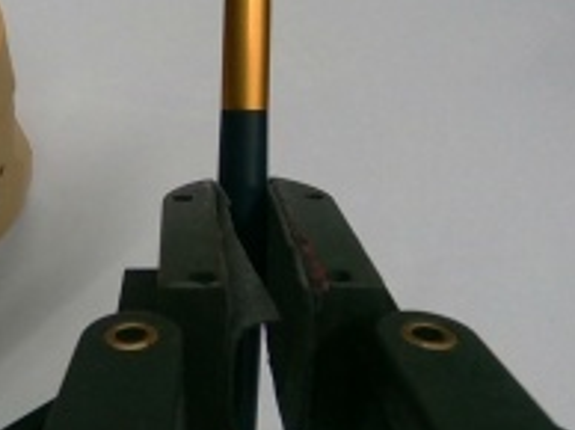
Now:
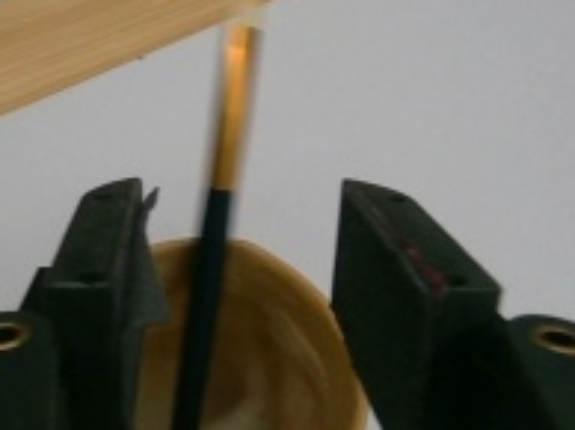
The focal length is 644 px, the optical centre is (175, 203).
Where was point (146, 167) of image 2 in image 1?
out of view
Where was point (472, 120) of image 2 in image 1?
out of view
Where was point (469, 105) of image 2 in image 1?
out of view
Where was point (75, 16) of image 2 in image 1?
out of view
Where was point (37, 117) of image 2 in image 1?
out of view
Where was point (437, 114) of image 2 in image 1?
out of view
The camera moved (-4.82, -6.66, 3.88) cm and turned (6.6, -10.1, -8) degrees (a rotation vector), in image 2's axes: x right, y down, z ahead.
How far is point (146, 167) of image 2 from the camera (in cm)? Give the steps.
Match in image 1: out of view, so can't triangulate
Depth by eye ≈ 26.4 cm
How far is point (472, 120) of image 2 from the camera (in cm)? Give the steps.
Match in image 1: out of view, so can't triangulate
Depth by eye ≈ 29.2 cm
